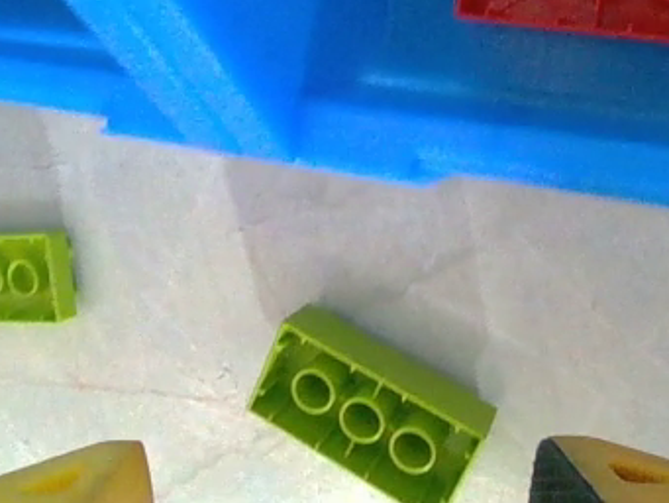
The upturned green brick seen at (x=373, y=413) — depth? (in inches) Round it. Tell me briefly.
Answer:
Roughly 9 inches from the viewpoint.
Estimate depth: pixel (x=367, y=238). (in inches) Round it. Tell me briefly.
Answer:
9 inches from the camera.
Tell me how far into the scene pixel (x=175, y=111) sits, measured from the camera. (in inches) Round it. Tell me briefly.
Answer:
Roughly 6 inches from the viewpoint.
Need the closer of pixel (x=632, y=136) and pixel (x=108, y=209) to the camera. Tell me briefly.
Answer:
pixel (x=632, y=136)
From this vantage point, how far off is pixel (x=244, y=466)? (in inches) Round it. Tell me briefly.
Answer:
Somewhere near 10 inches.
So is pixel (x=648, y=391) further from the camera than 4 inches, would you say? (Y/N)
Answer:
Y
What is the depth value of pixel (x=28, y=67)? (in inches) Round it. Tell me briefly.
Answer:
It's roughly 8 inches from the lens.
